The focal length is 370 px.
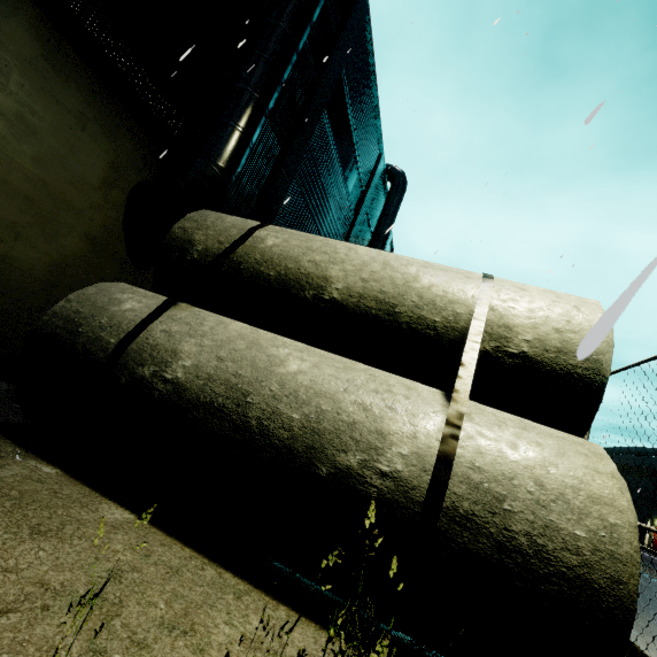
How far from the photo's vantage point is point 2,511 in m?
2.41

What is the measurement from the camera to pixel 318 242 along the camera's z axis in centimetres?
489

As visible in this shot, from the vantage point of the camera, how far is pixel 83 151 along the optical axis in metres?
5.82

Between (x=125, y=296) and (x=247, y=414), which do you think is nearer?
(x=247, y=414)

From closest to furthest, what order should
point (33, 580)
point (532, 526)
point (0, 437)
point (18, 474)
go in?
point (33, 580) → point (532, 526) → point (18, 474) → point (0, 437)

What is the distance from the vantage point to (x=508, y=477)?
105 inches

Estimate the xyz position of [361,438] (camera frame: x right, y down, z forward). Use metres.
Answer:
(0.25, 0.86, 2.90)

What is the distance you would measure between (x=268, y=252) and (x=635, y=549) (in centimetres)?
437

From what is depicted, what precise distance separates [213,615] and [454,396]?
229 centimetres

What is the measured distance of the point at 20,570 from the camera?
1.97 metres

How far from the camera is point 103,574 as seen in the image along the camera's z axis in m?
2.20

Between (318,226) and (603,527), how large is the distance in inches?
559

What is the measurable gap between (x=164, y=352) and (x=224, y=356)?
603 millimetres

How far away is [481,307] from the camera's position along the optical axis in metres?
3.93

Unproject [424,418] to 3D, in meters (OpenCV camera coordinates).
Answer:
(0.78, 0.73, 3.02)

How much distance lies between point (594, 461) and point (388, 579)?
1.77 meters

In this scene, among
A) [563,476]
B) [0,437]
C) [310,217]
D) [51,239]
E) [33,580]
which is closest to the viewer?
[33,580]

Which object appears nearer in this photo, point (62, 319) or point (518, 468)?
point (518, 468)

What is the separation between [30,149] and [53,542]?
17.9 ft

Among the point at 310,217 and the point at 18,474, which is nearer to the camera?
the point at 18,474

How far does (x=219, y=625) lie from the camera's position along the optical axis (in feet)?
7.15

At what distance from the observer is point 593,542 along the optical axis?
2.40m

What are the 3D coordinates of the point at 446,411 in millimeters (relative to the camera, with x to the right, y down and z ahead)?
(987, 696, 3117)
